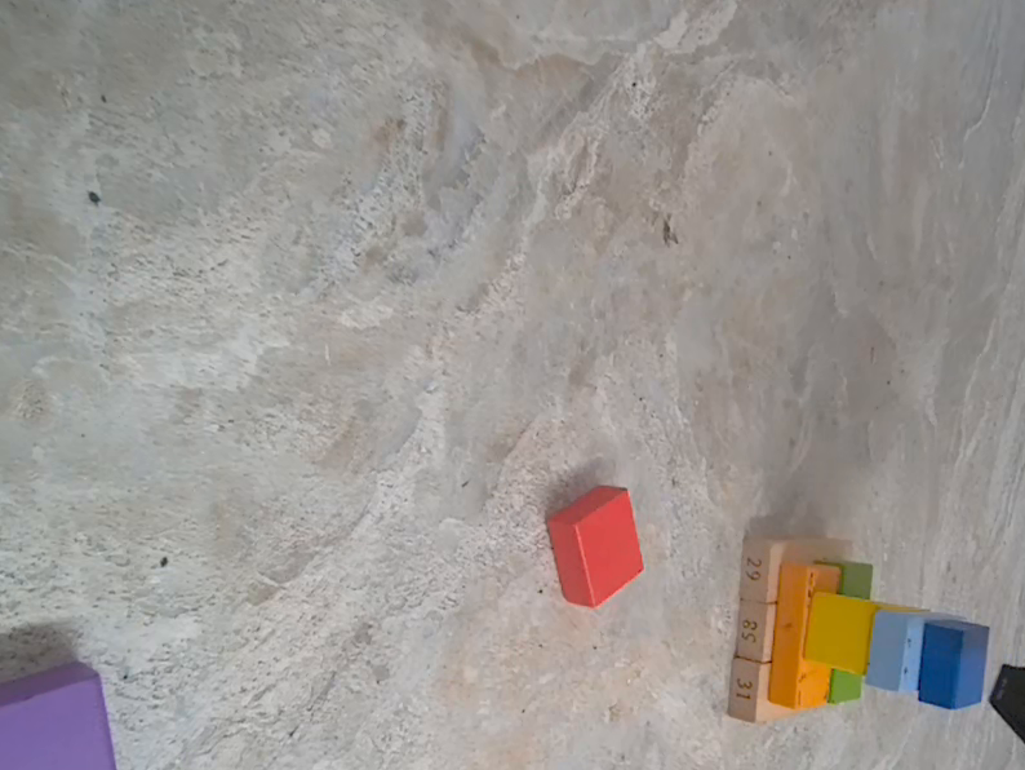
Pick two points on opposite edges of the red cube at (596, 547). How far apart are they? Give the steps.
Real size ≈ 3.5 cm
Edge pixels: (586, 495), (606, 598)
Size in pixels = √((606 − 586)² + (598 − 495)²) = 105 px
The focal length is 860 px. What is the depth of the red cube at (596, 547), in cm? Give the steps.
Depth = focal length × real size / size in pixels = 860 × 3.5 / 105 = 28.7 cm
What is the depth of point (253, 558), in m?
0.23
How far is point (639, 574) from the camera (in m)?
0.34
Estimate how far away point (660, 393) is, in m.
0.34
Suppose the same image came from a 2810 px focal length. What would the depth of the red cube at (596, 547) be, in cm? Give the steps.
Depth = focal length × real size / size in pixels = 2810 × 3.5 / 105 = 93.7 cm
